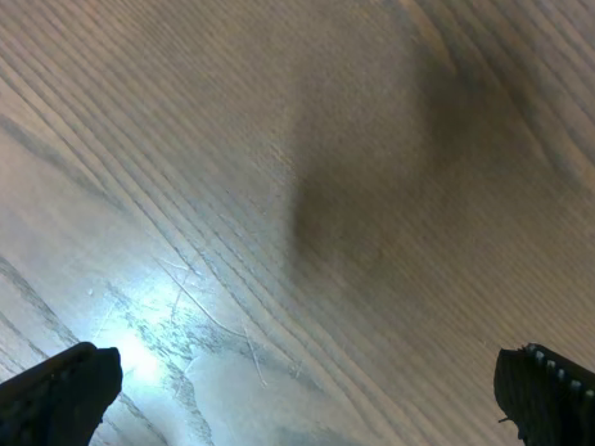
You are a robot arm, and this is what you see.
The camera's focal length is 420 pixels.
Operator: 4 in — is the spot at pixel <357, 162> closer than that to the camera? (yes/no)
Robot: No
Operator: distance the spot at pixel <536, 397> and the spot at pixel <554, 157>
Reply in plain English.
Robot: The distance is about 7.7 in.
Operator: Looking at this photo, what's the depth of the spot at pixel <320, 175>? Reply in plain English.
Robot: 9.1 in, roughly.
Operator: Tell me the distance from the camera to the spot at pixel <536, 397>. Reply in plain English.
Robot: Approximately 3.3 in.
Operator: Give me the range from the camera to the spot at pixel <294, 165>. Reply in plain English.
Robot: Depth: 9.1 in.
